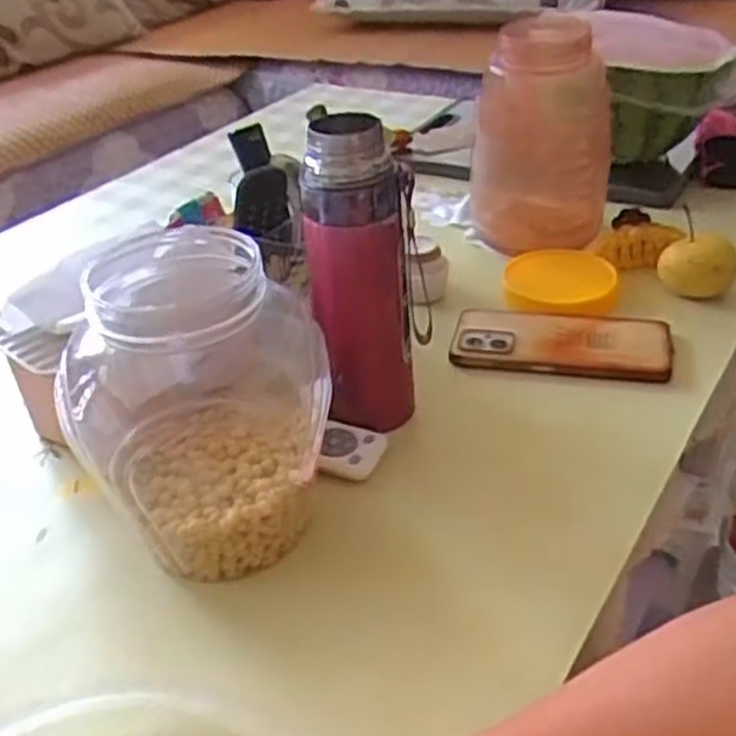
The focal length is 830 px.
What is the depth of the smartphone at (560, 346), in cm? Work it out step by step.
Edge pixels: (452, 336), (674, 354)
Real size across the line of sight ~ 17.5 cm
Size in the image = sqrt((674 - 452)**2 + (354 - 336)**2) = 223 px
Distance = focal length * real size / size in the image = 830 * 17.5 / 223 = 65.1 cm
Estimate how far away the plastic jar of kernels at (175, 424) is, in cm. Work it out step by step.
Edge pixels: (195, 224), (195, 580)
Real size across the line of sight ~ 20.7 cm
Size in the image = 580 - 224 = 356 px
Distance = focal length * real size / size in the image = 830 * 20.7 / 356 = 48.3 cm
